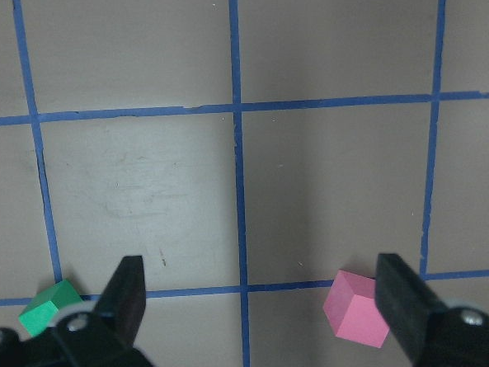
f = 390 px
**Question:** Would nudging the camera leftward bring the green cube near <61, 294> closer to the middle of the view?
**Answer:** yes

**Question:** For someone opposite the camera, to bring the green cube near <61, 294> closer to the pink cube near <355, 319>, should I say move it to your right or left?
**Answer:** left

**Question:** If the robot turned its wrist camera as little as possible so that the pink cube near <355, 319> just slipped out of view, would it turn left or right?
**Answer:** left

